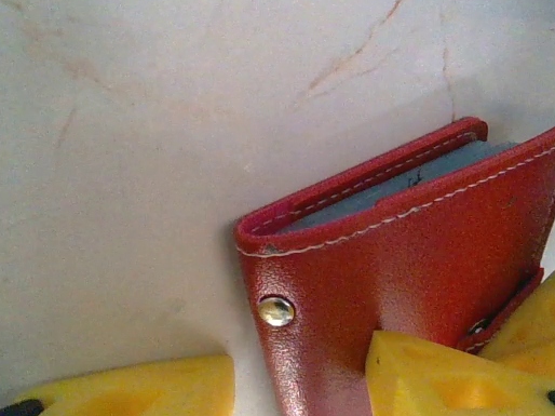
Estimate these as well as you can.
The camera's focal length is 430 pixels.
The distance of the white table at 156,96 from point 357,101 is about 0.035 m.
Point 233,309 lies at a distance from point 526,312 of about 0.079 m.
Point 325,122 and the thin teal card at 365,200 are 0.015 m apart.
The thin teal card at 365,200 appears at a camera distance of 0.074 m.
